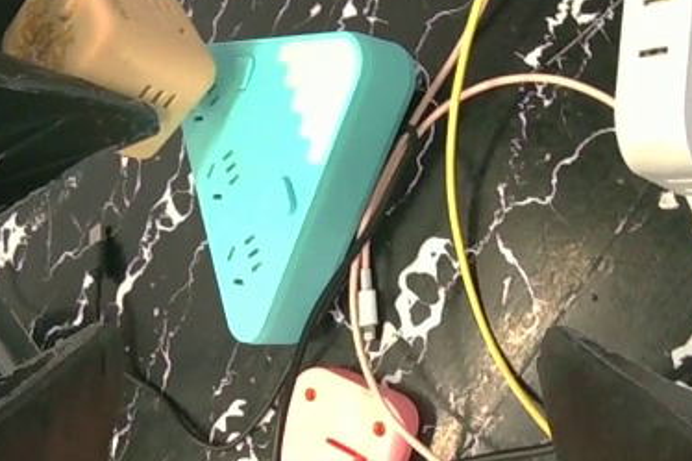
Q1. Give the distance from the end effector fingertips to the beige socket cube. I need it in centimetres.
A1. ~16.8 centimetres.

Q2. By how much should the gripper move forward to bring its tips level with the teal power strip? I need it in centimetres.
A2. ~14.0 centimetres.

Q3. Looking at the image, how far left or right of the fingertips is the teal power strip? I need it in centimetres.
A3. 1.6 centimetres left.

